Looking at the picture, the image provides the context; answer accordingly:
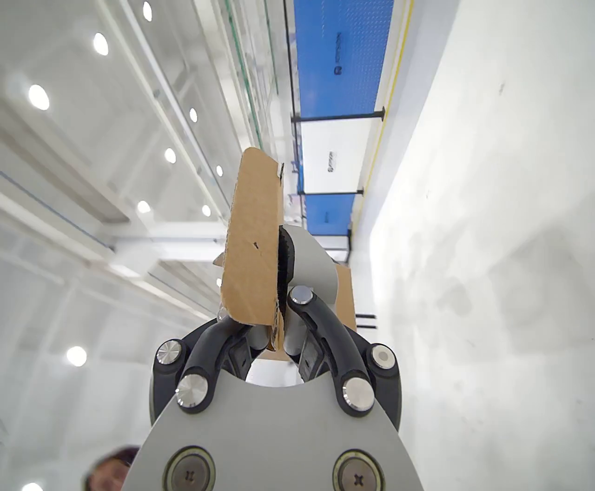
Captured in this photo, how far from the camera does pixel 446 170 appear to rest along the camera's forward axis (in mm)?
300

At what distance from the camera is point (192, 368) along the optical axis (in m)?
0.06

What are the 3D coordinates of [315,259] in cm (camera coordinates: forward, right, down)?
(10.5, 1.4, 1.2)

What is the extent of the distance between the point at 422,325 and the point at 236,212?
414 millimetres

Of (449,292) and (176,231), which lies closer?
(449,292)

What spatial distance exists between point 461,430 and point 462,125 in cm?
37.4

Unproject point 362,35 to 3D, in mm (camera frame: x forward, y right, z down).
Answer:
(1960, 715, -1820)

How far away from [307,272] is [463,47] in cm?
34.7

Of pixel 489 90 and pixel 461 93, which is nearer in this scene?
pixel 489 90

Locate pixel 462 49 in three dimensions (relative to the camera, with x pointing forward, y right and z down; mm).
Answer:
(246, 215, -222)

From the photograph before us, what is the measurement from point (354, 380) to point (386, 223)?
1.901 ft

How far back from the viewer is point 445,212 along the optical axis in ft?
1.01

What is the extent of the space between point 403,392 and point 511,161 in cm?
46.8

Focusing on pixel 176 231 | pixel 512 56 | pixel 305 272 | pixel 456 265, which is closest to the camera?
pixel 305 272

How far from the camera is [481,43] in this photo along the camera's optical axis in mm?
213

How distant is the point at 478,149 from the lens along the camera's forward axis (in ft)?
0.77

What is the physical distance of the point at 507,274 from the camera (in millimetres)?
196

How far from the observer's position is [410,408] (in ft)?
1.33

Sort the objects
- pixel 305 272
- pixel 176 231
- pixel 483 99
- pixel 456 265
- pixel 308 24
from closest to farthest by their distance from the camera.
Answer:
1. pixel 305 272
2. pixel 483 99
3. pixel 456 265
4. pixel 308 24
5. pixel 176 231

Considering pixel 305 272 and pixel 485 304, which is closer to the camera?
pixel 305 272

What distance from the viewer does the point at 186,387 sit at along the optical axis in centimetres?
5.9

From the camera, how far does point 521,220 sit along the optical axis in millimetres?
181

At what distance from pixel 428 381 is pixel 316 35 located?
2.64 metres
